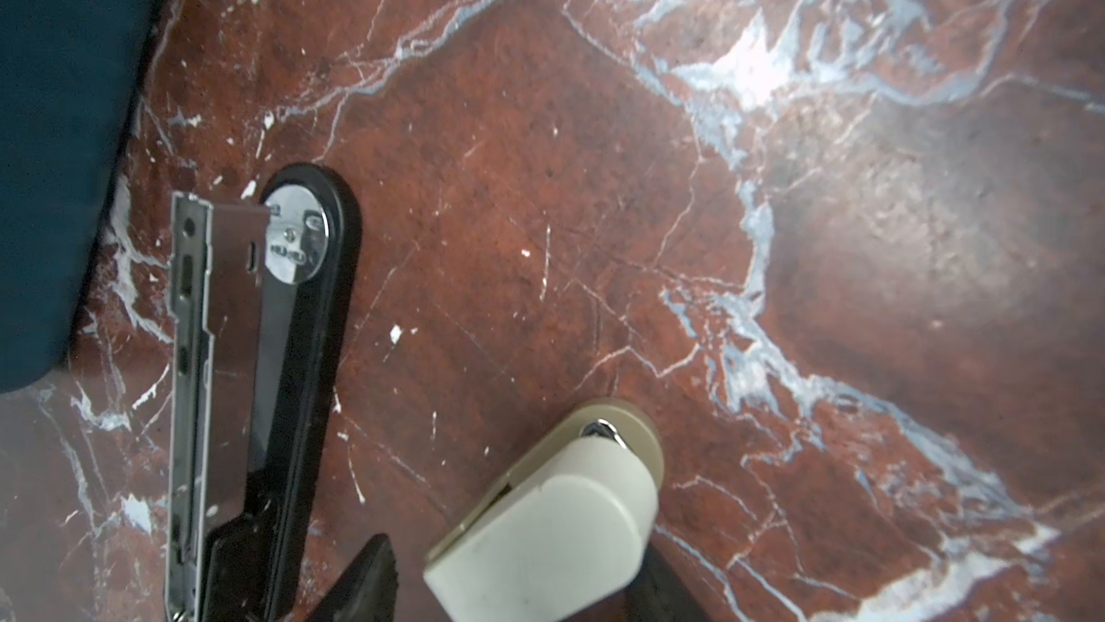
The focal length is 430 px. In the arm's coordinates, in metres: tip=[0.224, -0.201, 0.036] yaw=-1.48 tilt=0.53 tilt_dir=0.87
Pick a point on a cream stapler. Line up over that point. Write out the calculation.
Cream stapler: at (545, 527)
Going straight down, the gripper lands at: (506, 559)
Error right in the picture ≈ 0.011 m
Error up in the picture ≈ 0.015 m
Picture right, in the arm's axes = (cos(yaw), sin(yaw)) = (cos(-1.48), sin(-1.48)) = (0.091, -0.996)
Picture up, in the arm's axes = (-sin(yaw), cos(yaw)) = (0.996, 0.091)
Move = error right * picture right + error up * picture up = 0.011 * (0.091, -0.996) + 0.015 * (0.996, 0.091) = (0.016, -0.010) m
New position = tip + move = (0.224, -0.201) + (0.016, -0.010) = (0.240, -0.211) m
Distance to move = sqrt(0.016^2 + (-0.010)^2) = 0.019 m
Already lined up (within 0.02 m)? 0.019 < 0.02, so yes
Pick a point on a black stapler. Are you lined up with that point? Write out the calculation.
Black stapler: at (291, 362)
Going straight down, the gripper lands at: (506, 559)
Error right in the picture ≈ -0.082 m
Error up in the picture ≈ 0.032 m
Picture right, in the arm's axes = (cos(yaw), sin(yaw)) = (cos(-1.48), sin(-1.48)) = (0.091, -0.996)
Picture up, in the arm's axes = (-sin(yaw), cos(yaw)) = (0.996, 0.091)
Move = error right * picture right + error up * picture up = -0.082 * (0.091, -0.996) + 0.032 * (0.996, 0.091) = (0.024, 0.085) m
New position = tip + move = (0.224, -0.201) + (0.024, 0.085) = (0.248, -0.116) m
Distance to move = sqrt(0.024^2 + 0.085^2) = 0.088 m
Lined up (within 0.02 m)? 0.088 >= 0.02, so no
